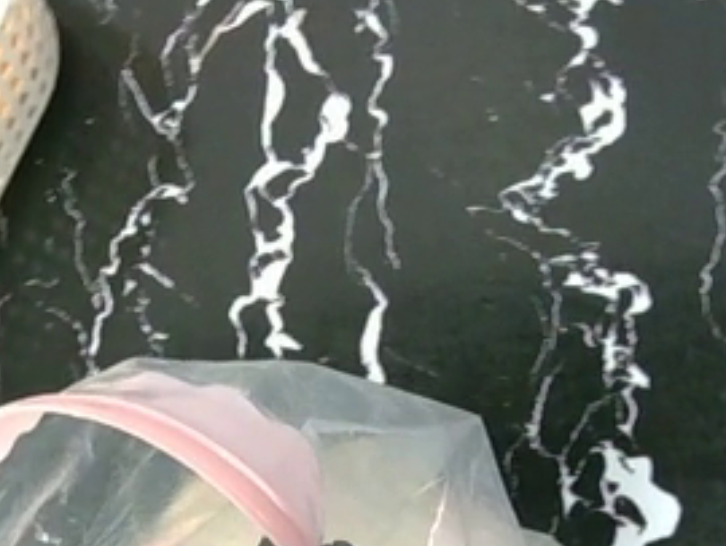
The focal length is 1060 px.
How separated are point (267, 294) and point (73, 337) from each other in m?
0.085

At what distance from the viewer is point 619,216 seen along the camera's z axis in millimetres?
408

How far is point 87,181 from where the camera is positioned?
45.9cm

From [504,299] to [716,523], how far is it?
0.113 meters

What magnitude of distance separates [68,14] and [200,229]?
124mm

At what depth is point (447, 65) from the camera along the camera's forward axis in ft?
1.445

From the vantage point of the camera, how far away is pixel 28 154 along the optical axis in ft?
1.537

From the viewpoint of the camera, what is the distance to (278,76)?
0.455 meters

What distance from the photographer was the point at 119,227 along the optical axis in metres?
0.449

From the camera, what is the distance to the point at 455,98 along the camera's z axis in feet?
1.430

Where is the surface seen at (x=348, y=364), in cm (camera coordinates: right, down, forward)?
(-0.6, 3.6, 41.1)

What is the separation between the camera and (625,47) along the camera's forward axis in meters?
0.428

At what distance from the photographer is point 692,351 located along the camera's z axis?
0.388 meters

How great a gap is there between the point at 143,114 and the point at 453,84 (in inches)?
5.21

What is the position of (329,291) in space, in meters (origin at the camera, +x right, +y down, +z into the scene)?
(-0.014, 0.008, 0.422)

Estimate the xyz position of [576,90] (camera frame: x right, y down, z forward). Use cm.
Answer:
(8.3, -7.0, 42.6)

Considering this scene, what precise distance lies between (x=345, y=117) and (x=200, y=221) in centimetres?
7.3

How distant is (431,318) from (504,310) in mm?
28
